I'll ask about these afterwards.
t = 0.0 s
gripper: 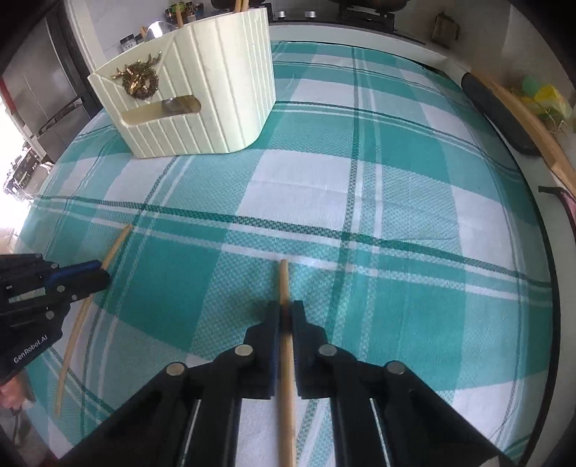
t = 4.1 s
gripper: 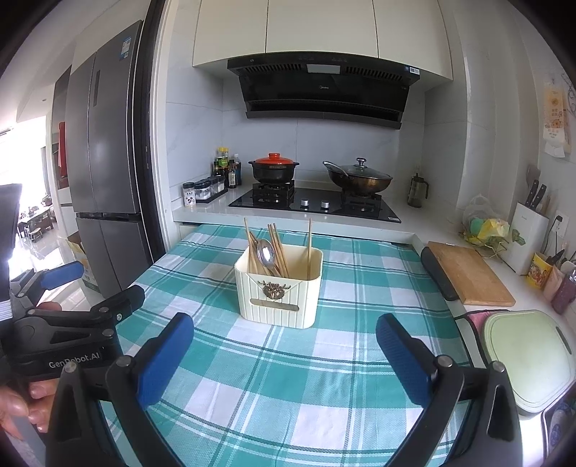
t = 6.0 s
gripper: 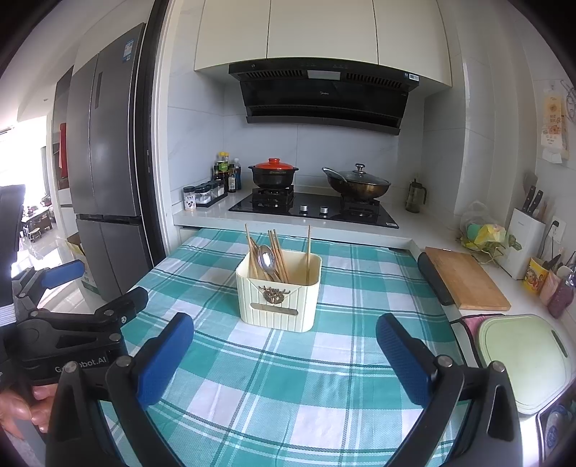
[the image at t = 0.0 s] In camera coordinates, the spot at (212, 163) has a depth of 18.4 centimeters.
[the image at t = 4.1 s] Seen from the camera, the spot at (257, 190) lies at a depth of 105.9 centimeters.
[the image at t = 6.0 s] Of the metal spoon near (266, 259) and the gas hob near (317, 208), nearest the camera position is the metal spoon.
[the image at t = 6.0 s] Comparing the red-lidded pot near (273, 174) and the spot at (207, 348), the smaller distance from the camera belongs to the spot at (207, 348).
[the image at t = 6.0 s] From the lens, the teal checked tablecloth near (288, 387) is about 32.7 centimeters away.
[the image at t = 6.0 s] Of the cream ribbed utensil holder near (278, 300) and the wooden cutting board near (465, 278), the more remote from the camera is the wooden cutting board.
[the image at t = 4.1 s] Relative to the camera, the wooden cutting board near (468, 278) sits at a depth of 44.0 centimeters.
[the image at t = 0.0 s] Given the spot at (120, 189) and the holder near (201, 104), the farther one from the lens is the spot at (120, 189).
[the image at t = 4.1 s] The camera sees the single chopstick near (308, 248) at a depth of 48.3 centimeters.
